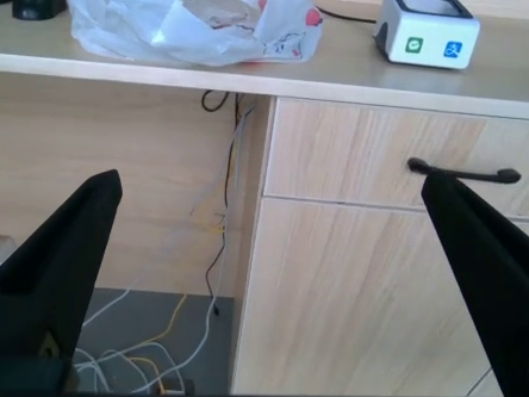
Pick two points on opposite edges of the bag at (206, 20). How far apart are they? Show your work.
Physical span ≈ 28.9 cm
Opposite edges: (73, 20), (322, 20)
Apparent span = 322 - 73 = 249 px
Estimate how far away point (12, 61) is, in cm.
38.5
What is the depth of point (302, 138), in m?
0.43
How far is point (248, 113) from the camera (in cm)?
86.0
